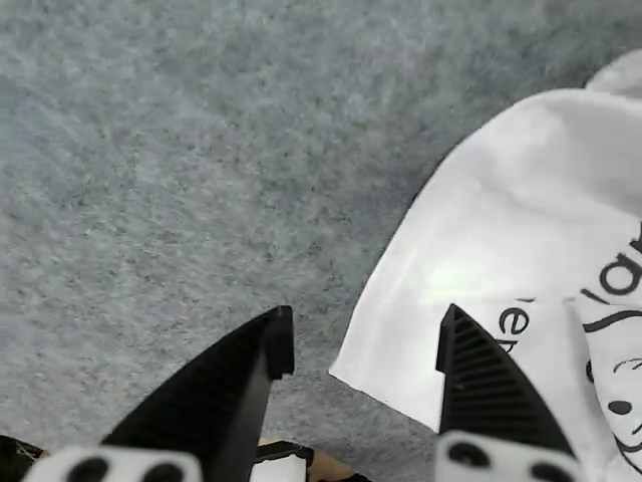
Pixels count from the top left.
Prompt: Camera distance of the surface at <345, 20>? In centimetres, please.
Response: Estimated at 13.0 cm.

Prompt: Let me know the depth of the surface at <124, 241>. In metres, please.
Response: Around 0.174 m.

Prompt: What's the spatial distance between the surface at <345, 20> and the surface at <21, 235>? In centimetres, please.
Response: I get 14.0 cm.

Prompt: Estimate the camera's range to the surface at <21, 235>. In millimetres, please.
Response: About 173 mm from the camera.

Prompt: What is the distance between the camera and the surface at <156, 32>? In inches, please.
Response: Approximately 5.2 in.

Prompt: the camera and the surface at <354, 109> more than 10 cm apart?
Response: Yes

